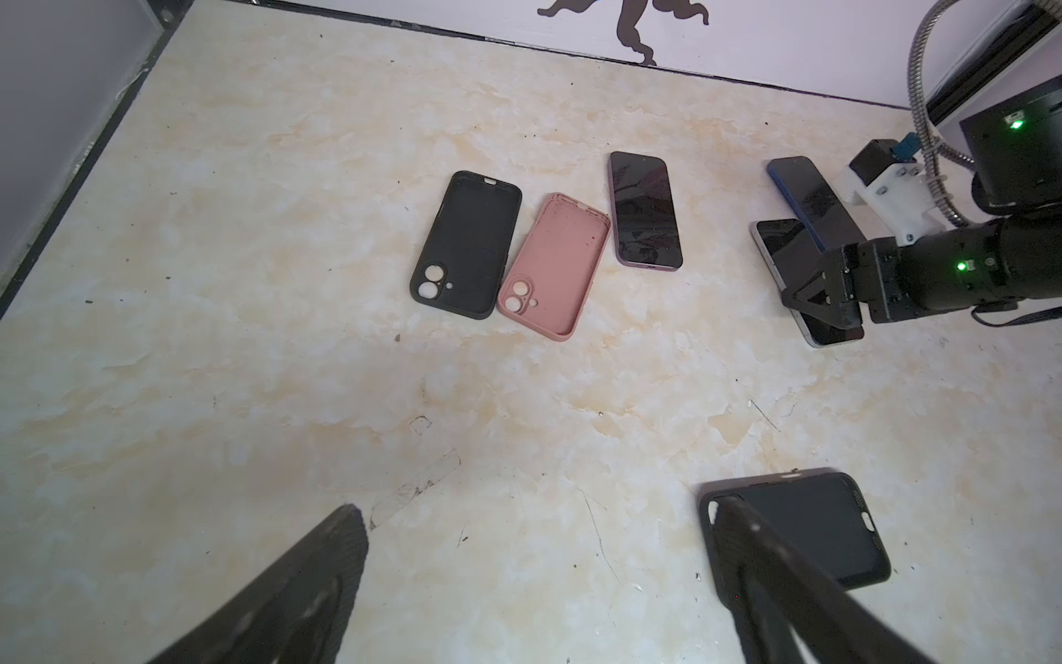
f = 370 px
the pink case @ column 558, row 257 span across (m)	0.076
the black case @ column 470, row 236 measured width (m)	0.076
spatial distance the phone @ column 643, row 206 to the pink case @ column 558, row 257 (m)	0.120
the black case @ column 470, row 236 depth (from camera) (m)	0.355
